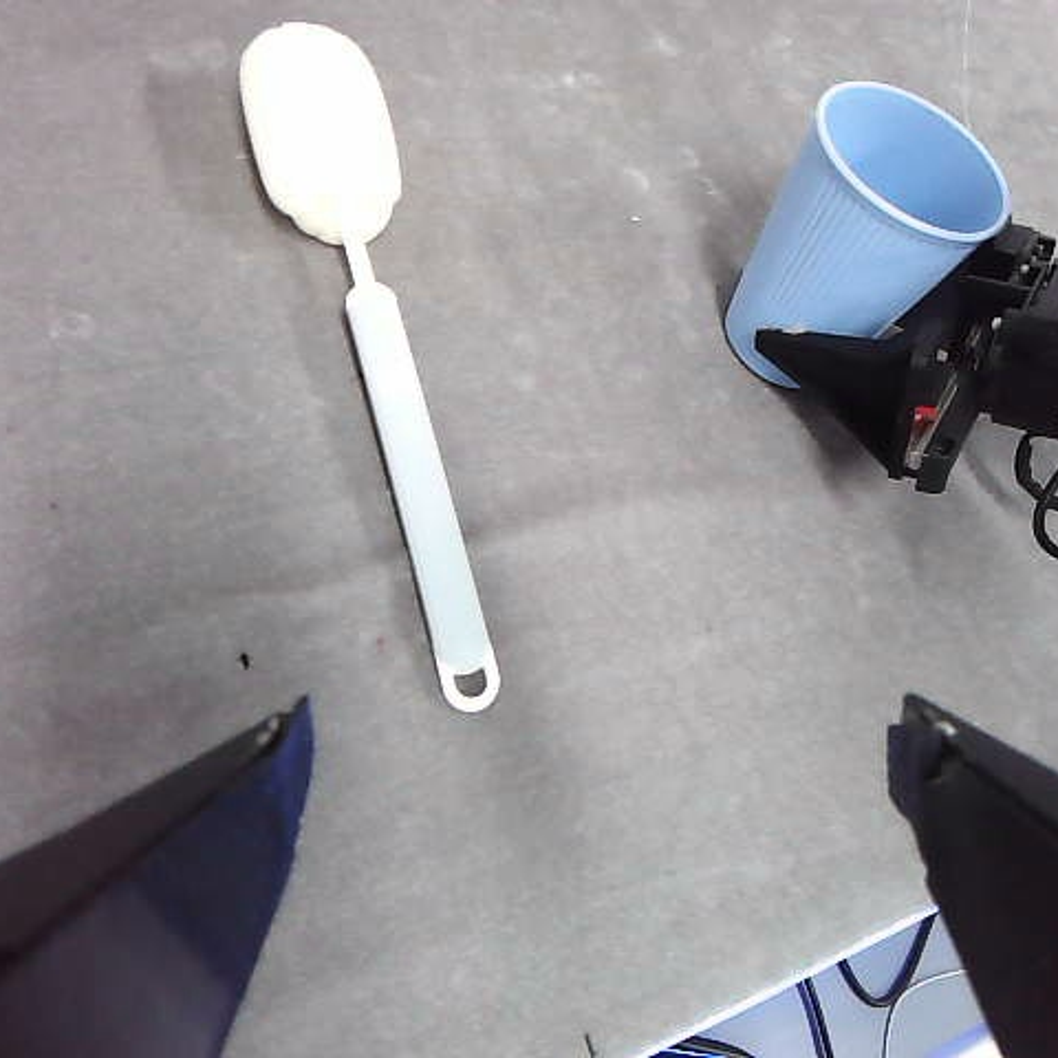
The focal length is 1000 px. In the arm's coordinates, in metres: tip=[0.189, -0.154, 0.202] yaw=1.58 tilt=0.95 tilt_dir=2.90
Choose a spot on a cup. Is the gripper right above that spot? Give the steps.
Cup: at (876, 208)
Where the gripper would land: (390, 964)
Offset right in the image ~ 0.125 m
Offset up in the image ~ 0.229 m
Image right, in the arm's axes = (cos(yaw), sin(yaw)) = (cos(1.58), sin(1.58)) = (-0.009, 1.000)
Image up, in the arm's axes = (-sin(yaw), cos(yaw)) = (-1.000, -0.009)
Move = offset right * image right + offset up * image up = 0.125 * (-0.009, 1.000) + 0.229 * (-1.000, -0.009) = (-0.230, 0.123) m
Target = tip + move = (0.189, -0.154) + (-0.230, 0.123) = (-0.041, -0.031) m
Length of the move = sqrt((-0.230)**2 + 0.123**2) = 0.261 m
Lined up (within 0.02 m)? 0.261 >= 0.02, so no
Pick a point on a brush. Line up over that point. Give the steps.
Brush: at (400, 441)
Where the gripper would land: (390, 964)
Offset right in the image ~ -0.017 m
Offset up in the image ~ 0.167 m
Image right, in the arm's axes = (cos(yaw), sin(yaw)) = (cos(1.58), sin(1.58)) = (-0.009, 1.000)
Image up, in the arm's axes = (-sin(yaw), cos(yaw)) = (-1.000, -0.009)
Move = offset right * image right + offset up * image up = -0.017 * (-0.009, 1.000) + 0.167 * (-1.000, -0.009) = (-0.167, -0.019) m
Target = tip + move = (0.189, -0.154) + (-0.167, -0.019) = (0.022, -0.173) m
Length of the move = sqrt((-0.167)**2 + (-0.019)**2) = 0.168 m
Lined up to begin with (within 0.02 m)? 0.168 >= 0.02, so no
